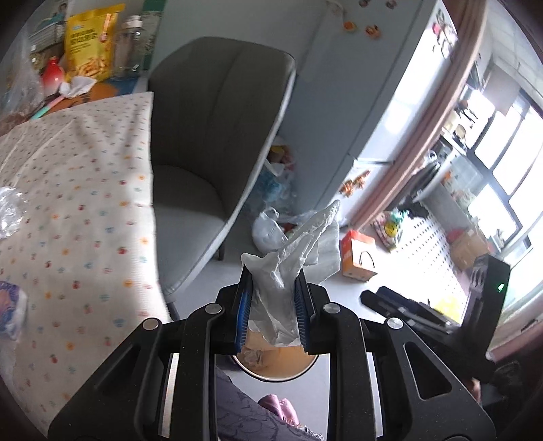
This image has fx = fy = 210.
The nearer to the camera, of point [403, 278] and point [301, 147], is point [301, 147].
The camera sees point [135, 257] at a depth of 15.1 cm.
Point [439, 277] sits 140.0 cm from the camera.
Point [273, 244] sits 96.7 cm from the camera.
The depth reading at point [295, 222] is 105.7 cm.
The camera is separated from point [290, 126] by 107.1 cm.
